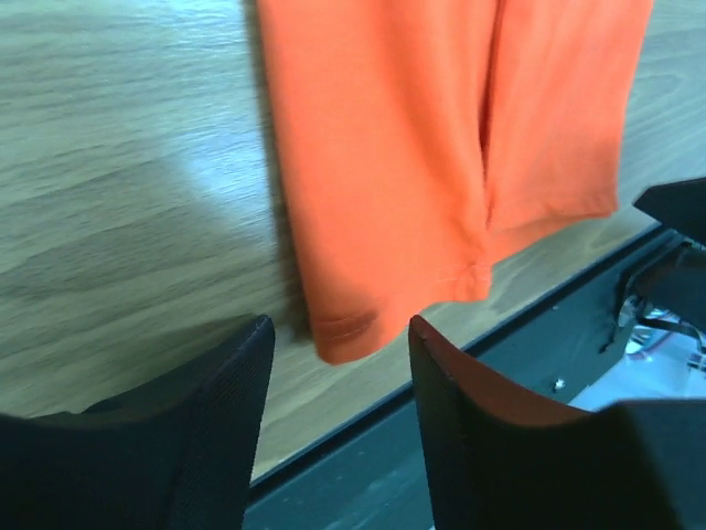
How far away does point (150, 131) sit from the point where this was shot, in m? 0.108 metres
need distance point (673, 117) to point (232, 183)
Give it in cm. 33.4 centimetres
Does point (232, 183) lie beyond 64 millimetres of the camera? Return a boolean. true
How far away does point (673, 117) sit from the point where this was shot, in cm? 30.9 centimetres
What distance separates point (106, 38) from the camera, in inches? 3.8 inches
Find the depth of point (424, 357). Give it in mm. 107 millimetres
